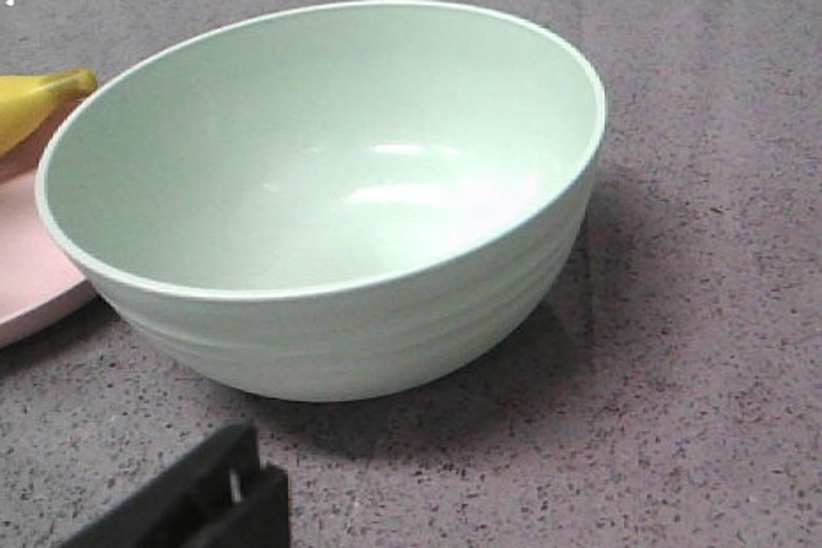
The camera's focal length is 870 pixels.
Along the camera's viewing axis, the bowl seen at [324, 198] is 404 mm out.
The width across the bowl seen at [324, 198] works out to 175 mm.
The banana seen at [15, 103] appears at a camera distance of 449 mm.
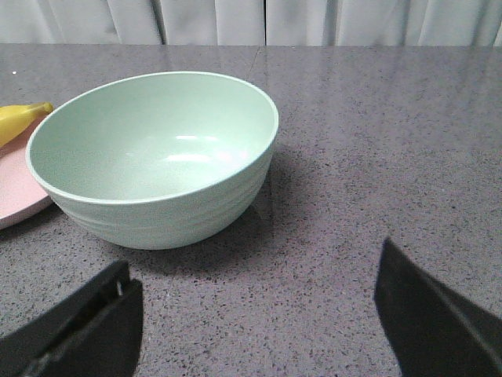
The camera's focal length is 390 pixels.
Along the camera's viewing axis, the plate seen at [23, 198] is 392 mm out.
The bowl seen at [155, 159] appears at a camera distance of 405 mm.
